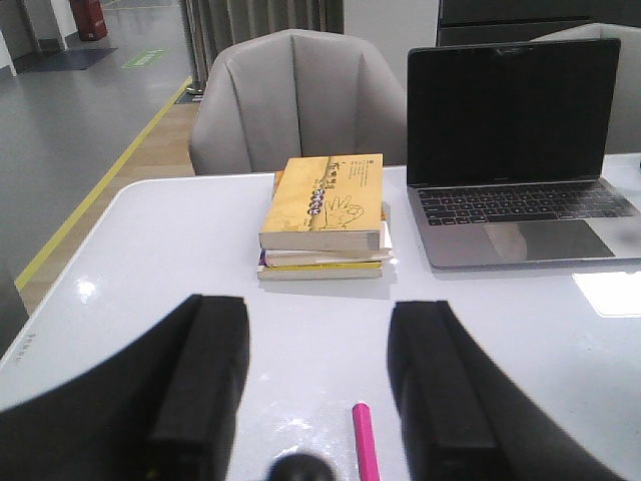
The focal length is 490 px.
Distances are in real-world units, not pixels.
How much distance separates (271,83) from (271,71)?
25mm

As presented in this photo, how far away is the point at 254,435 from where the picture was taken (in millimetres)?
429

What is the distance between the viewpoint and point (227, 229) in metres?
0.712

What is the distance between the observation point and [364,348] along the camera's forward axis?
506 mm

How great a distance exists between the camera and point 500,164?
765 mm

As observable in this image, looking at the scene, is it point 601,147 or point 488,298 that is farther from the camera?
point 601,147

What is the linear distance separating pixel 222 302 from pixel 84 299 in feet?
1.840

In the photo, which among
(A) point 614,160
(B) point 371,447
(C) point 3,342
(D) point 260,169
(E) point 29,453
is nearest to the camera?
(E) point 29,453

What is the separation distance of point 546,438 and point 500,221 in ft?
2.115

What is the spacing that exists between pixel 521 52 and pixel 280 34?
1.869 feet

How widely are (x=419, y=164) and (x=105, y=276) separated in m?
0.475

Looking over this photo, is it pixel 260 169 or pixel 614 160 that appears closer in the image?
pixel 614 160

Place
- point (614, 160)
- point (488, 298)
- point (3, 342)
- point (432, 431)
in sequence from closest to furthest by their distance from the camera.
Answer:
point (432, 431) < point (488, 298) < point (3, 342) < point (614, 160)

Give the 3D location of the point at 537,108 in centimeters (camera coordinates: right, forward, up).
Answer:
(32.0, 73.3, 16.2)

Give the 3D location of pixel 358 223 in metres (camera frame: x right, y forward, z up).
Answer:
(0.044, 0.582, -0.007)

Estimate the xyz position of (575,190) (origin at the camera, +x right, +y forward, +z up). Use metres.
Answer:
(0.377, 0.735, 0.040)

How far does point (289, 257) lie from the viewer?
1.962ft

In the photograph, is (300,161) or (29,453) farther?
(300,161)

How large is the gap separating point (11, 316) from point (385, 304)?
1.752ft

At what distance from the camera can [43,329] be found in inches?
21.78

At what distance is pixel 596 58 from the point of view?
0.706 meters

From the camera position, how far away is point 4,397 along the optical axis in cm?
47.7

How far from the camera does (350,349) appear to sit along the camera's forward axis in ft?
1.661
